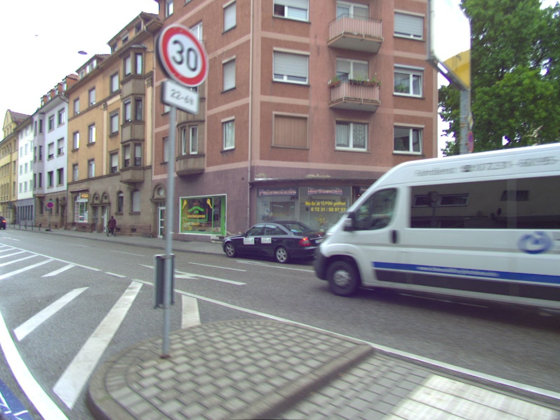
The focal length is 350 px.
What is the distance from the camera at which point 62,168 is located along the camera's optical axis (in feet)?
122

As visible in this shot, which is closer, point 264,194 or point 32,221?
point 264,194

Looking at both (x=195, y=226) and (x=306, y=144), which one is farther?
(x=195, y=226)

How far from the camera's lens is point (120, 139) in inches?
1096

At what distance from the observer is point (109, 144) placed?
29.4 m

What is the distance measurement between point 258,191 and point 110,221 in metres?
15.4

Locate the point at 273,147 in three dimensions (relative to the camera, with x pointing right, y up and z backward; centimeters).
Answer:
(-33, 308, -1765)

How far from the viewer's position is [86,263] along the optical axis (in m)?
11.5

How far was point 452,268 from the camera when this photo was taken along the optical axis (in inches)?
206

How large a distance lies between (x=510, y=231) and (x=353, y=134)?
1517 centimetres

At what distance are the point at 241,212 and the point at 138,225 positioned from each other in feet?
37.4

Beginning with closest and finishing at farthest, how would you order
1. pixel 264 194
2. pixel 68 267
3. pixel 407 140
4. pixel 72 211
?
pixel 68 267, pixel 264 194, pixel 407 140, pixel 72 211

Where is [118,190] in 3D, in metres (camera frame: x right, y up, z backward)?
(-13.11, 1.50, -27.93)

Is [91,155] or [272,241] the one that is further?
[91,155]

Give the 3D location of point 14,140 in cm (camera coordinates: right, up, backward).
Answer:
(-4163, 1061, -5342)

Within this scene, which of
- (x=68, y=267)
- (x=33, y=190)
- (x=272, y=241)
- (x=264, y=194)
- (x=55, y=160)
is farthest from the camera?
(x=33, y=190)

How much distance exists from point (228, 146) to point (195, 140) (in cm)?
298

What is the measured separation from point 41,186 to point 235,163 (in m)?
38.4

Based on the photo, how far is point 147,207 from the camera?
24709 mm

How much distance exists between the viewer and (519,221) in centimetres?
482

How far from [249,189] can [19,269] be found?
1003 centimetres

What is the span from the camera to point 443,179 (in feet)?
17.9

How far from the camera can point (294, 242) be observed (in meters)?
11.8
